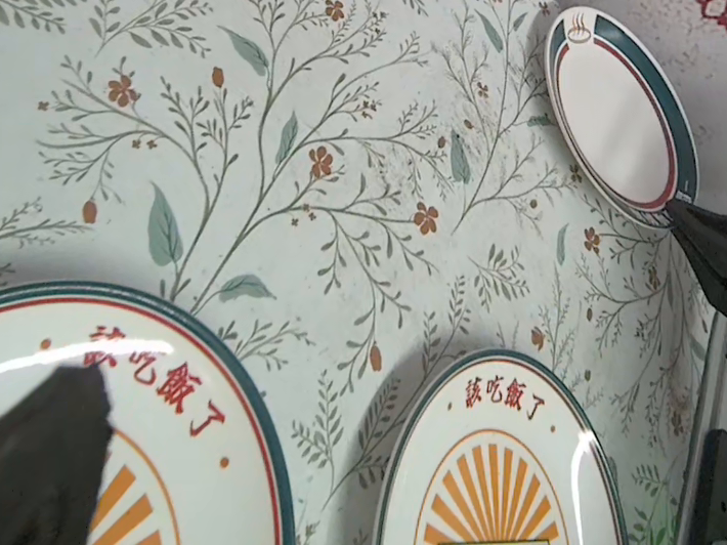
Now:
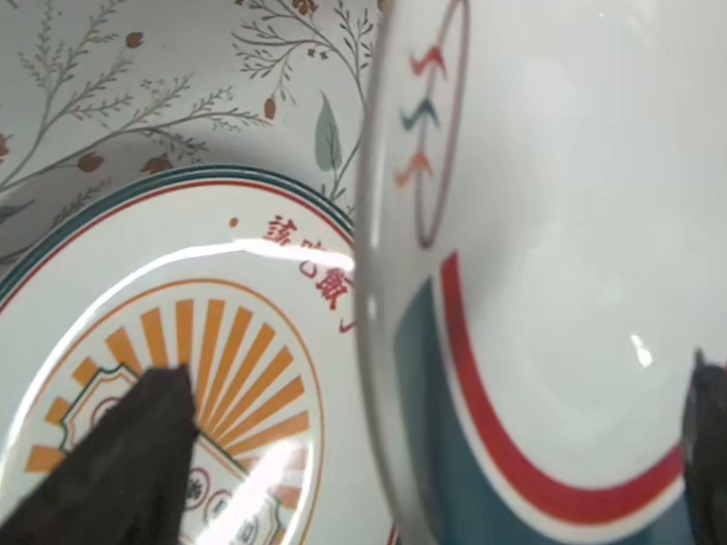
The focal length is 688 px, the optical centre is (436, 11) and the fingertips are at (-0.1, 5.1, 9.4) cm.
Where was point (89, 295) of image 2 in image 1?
out of view
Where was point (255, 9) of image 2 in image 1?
[63, 111]
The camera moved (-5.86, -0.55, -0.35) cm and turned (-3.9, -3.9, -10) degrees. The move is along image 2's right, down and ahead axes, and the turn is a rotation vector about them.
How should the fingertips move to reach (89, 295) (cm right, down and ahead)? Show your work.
Match in image 1: out of view, so can't triangulate
Depth ≈ 22.3 cm
Right of the camera ≈ -11.2 cm
Down from the camera ≈ 8.6 cm
From the fingertips = (right, down, depth) - fingertips = (-11.2, 8.6, 22.3) - (-0.1, 5.1, 9.4) = (-11.1, 3.5, 12.9) cm
Is that point where the fingertips would close? no
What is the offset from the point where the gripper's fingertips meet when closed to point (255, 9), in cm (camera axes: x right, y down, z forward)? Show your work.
Match in image 1: (63, 111)
Lens distortion: small
With the camera's turn undone = (63, 111) rotated by (3.9, 3.9, 10) degrees = (116, 2)
Parallax in x = 116 - 255 = -139 px
Pixels from centre = 116 - 436 = -320 px
Depth = (focal length × move right - pixels from centre × move ahead) / parallax = (688 × (-5.86) - (-320) × (-0.35)) / (-139) = (-4031.68 - 112) / (-139) = -4143.68 / (-139) = 29.8 cm
Right of the camera = (x - centre x) × depth / focal length = (255 - 436) × 29.8 / 688 = -7.8 cm
Down from the camera = (y - centre y) × depth / focal length = (9 - 11) × 29.8 / 688 = -0.1 cm
From the fingertips = (right, down, depth) - fingertips = (-7.8, -0.1, 29.8) - (-0.1, 5.1, 9.4) = (-7.7, -5.2, 20.4) cm
Is that point where the fingertips would close? no
